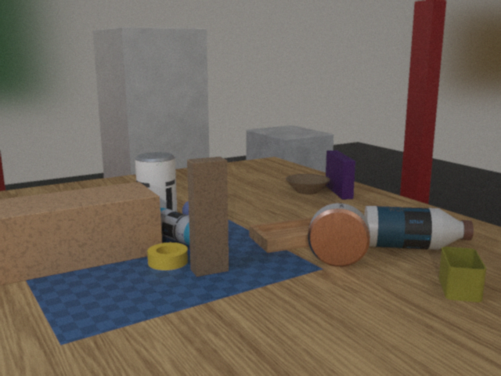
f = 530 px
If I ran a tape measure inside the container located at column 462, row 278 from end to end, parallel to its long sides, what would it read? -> ~0.07 m
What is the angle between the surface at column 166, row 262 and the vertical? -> ~0 deg
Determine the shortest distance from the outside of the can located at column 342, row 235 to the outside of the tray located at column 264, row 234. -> ~0.04 m
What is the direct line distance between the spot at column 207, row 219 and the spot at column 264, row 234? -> ~0.14 m
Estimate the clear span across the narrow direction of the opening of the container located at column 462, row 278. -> ~0.04 m
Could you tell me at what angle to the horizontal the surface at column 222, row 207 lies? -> ~90 deg
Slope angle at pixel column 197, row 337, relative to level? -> ~0 deg
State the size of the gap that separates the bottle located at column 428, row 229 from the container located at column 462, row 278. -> ~0.07 m
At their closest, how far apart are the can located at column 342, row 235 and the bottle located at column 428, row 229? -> ~0.03 m
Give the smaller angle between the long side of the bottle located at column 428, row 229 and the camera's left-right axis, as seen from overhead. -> ~7 deg
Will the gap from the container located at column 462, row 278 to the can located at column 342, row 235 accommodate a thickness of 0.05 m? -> yes
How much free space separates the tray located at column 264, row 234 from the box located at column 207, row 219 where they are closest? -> ~0.08 m
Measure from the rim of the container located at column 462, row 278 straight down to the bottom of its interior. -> ~0.04 m
